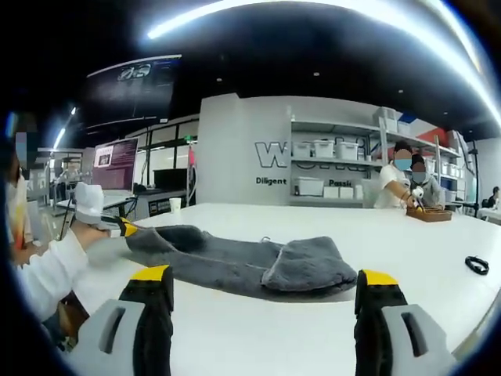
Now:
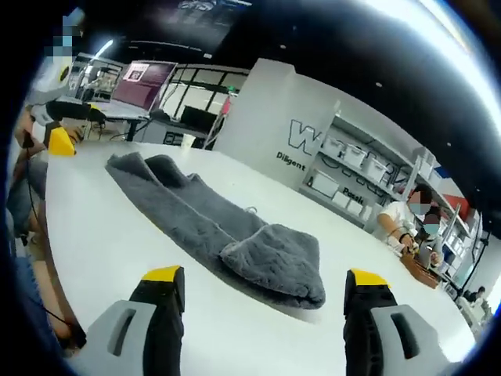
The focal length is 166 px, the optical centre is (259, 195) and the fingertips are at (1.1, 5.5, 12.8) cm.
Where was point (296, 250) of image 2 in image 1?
[316, 252]
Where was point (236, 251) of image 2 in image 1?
[273, 275]
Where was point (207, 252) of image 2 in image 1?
[252, 286]
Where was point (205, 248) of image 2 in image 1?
[248, 284]
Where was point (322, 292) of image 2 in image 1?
[352, 272]
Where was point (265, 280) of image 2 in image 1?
[306, 285]
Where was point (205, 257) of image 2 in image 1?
[252, 290]
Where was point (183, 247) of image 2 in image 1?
[231, 291]
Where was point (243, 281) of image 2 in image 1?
[290, 293]
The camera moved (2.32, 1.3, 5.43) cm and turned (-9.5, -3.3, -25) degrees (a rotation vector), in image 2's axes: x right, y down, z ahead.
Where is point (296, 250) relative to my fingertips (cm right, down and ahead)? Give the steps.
Same point in image 1: (316, 252)
Lens distortion: small
With the camera's turn undone = (316, 252) rotated by (9.5, 3.3, 25) degrees = (300, 244)
Parallax in y = 244 - 250 = -6 px, too small to triangulate
Depth by eye: about 35.6 cm
Right of the camera: about 8.3 cm
Down from the camera: about 12.3 cm
Offset = (right, down, depth) - fingertips = (8.3, 12.3, 35.6) - (1.1, 5.5, 12.8) = (7.2, 6.8, 22.8) cm
Would closing now pinch that exact spot? no
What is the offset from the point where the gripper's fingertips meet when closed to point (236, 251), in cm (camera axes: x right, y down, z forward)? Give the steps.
Same point in image 1: (273, 275)
Lens distortion: small
With the camera's turn undone = (273, 275) rotated by (9.5, 3.3, 25) degrees = (254, 245)
Parallax in x = 254 - 236 = 18 px
Pixels from centre = 254 - 259 = -5 px
Depth = (focal length * move right - pixels from centre * move ahead) / parallax = (166 * 2.32 - (-5) * 5.43) / 18 = (385.12 - (-27.15)) / 18 = 412.27 / 18 = 22.9 cm
Right of the camera: about -3.4 cm
Down from the camera: about 8.1 cm
Offset = (right, down, depth) - fingertips = (-3.4, 8.1, 22.9) - (1.1, 5.5, 12.8) = (-4.5, 2.6, 10.1) cm
Would closing now pinch that exact spot? no
